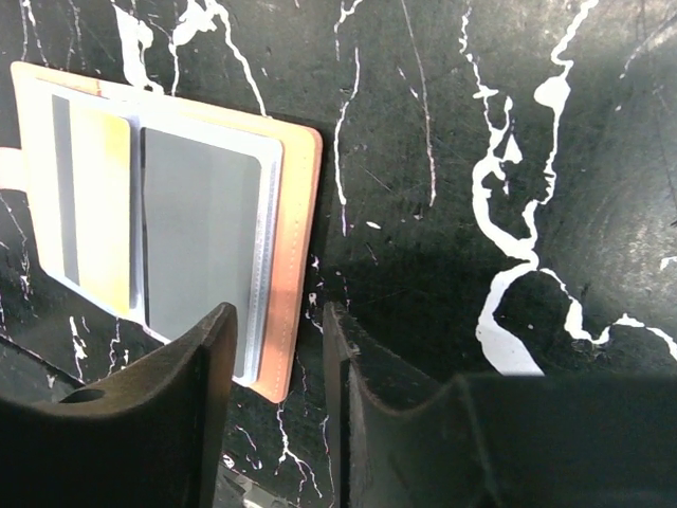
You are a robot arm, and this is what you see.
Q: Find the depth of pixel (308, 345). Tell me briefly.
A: Depth: 16.8 centimetres.
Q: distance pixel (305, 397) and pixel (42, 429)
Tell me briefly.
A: Somewhere around 14.1 centimetres.
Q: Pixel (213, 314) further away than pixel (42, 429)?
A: yes
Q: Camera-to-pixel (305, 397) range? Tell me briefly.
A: Somewhere near 17.6 centimetres.
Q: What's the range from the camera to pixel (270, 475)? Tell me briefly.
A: 20.1 centimetres.
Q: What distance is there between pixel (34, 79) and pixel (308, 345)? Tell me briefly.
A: ~16.0 centimetres
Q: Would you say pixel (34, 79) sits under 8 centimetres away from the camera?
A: no
